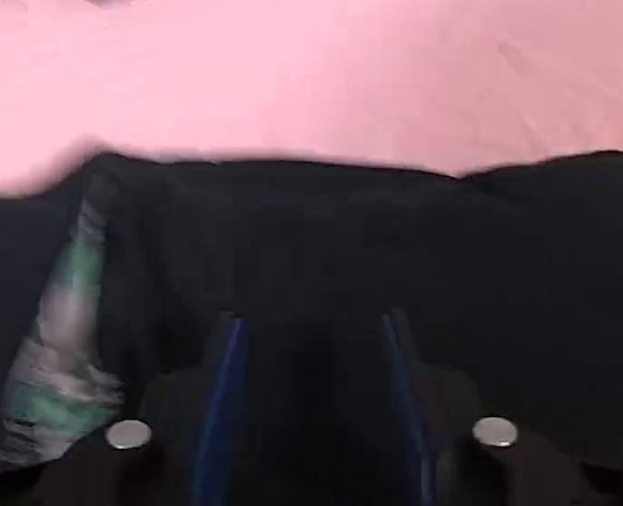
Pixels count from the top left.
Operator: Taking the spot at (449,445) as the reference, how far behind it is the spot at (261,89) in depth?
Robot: It's 193 millimetres farther away.
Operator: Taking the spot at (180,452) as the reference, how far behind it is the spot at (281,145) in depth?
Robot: It's 168 millimetres farther away.
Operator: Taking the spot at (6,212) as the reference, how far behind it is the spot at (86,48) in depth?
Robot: It's 116 millimetres farther away.
